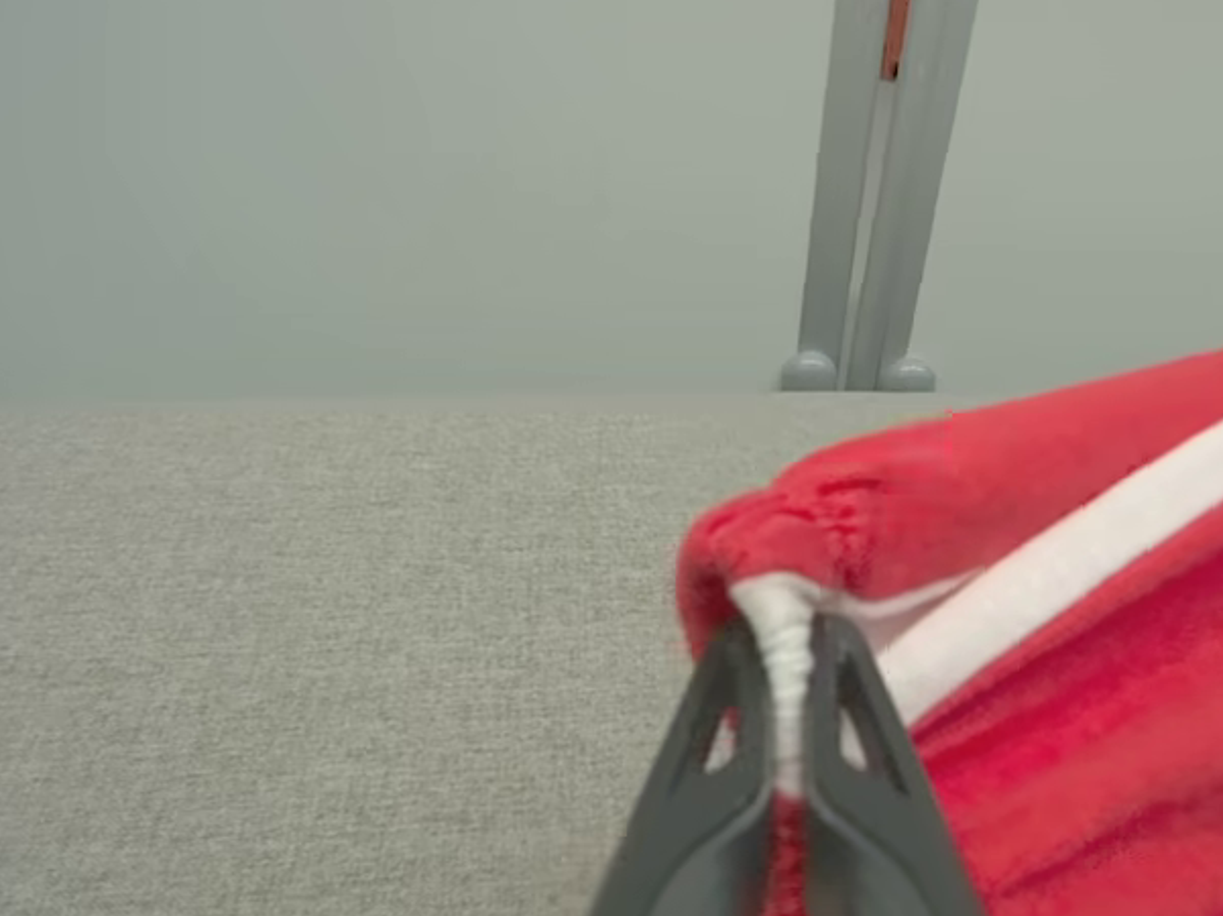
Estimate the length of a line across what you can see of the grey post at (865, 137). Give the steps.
Actual span ≈ 7.9 cm
Endpoints: (820, 132), (947, 148)
Apparent span = √((947 − 820)² + (148 − 132)²) = 128 px
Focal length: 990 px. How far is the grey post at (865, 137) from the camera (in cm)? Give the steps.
Depth = focal length × actual span ÷ apparent span = 990 × 7.9 ÷ 128 = 61.1 cm
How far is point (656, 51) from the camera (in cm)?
56.0
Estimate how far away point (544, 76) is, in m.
0.560
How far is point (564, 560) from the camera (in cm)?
27.5
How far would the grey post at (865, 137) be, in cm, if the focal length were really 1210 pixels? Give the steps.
Depth = focal length × actual span ÷ apparent span = 1210 × 7.9 ÷ 128 = 74.7 cm
